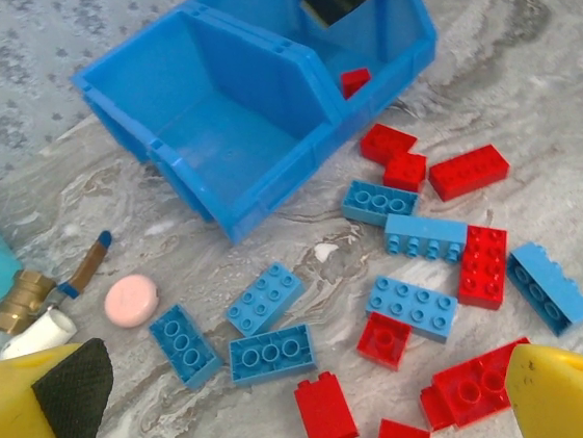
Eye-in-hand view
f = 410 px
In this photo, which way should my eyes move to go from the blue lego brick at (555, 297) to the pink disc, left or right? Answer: Left.
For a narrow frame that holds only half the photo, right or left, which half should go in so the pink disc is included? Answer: Left.
